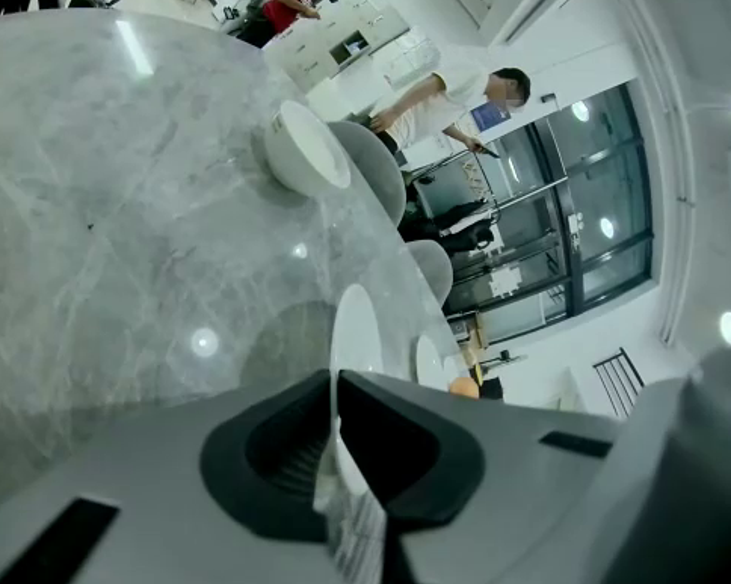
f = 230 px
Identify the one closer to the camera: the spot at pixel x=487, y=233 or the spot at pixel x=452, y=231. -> Weighing the spot at pixel x=487, y=233 against the spot at pixel x=452, y=231 for camera distance, the nearer is the spot at pixel x=487, y=233.
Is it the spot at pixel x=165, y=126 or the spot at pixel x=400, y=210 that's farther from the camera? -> Out of the spot at pixel x=165, y=126 and the spot at pixel x=400, y=210, the one further from the camera is the spot at pixel x=400, y=210.
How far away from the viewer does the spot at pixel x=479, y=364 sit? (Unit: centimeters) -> In this image, the depth of the spot at pixel x=479, y=364 is roughly 394 centimetres.
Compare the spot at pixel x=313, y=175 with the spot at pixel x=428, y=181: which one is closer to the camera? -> Between the spot at pixel x=313, y=175 and the spot at pixel x=428, y=181, the one closer to the camera is the spot at pixel x=313, y=175.
